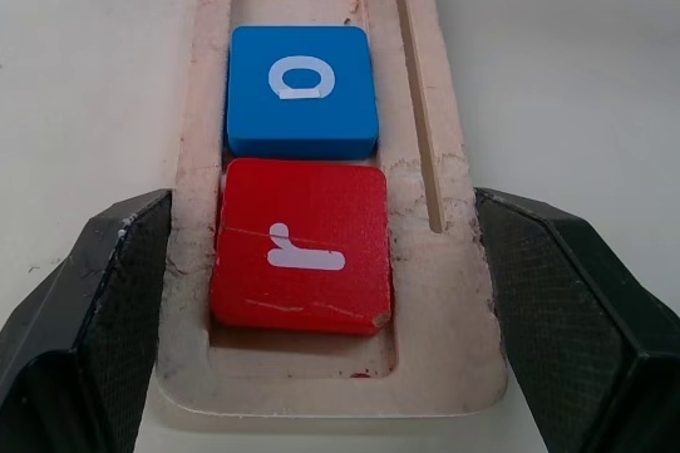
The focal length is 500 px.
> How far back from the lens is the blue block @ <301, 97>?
The camera is 10.5 cm from the blue block @ <301, 97>.
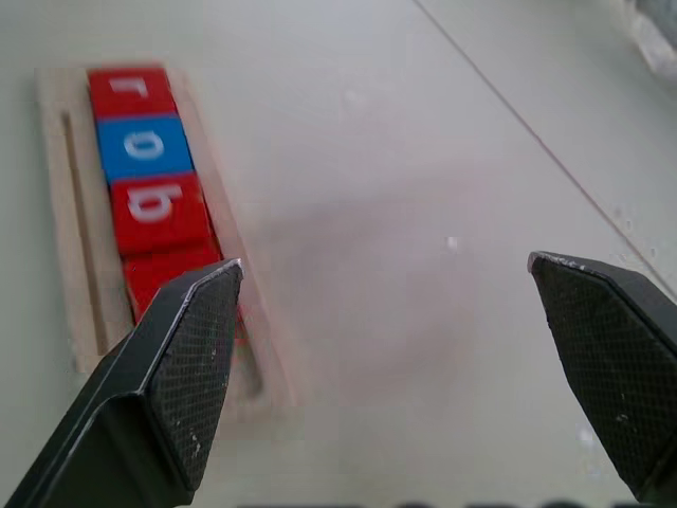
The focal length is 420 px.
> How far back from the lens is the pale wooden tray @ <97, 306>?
The camera is 13.3 cm from the pale wooden tray @ <97, 306>.
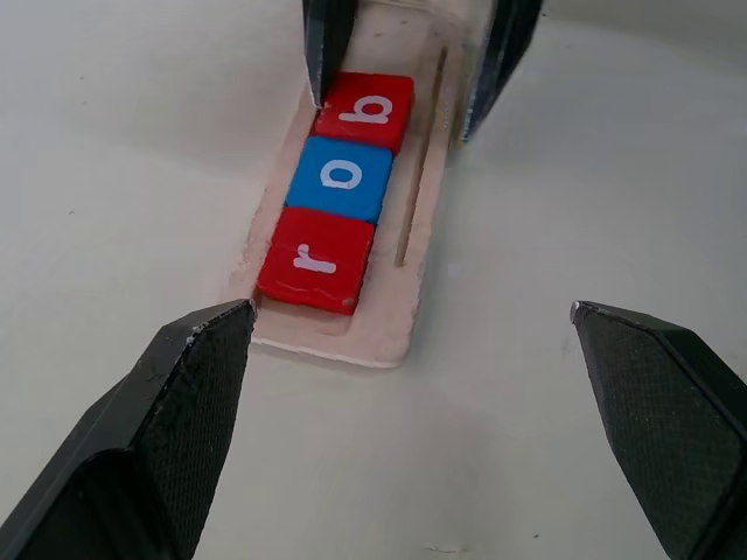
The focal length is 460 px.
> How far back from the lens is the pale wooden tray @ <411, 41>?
The camera is 19.9 cm from the pale wooden tray @ <411, 41>.
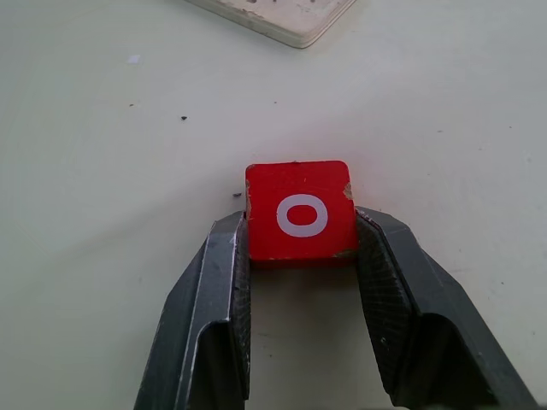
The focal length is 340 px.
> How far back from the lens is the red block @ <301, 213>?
The camera is 9.6 cm from the red block @ <301, 213>.
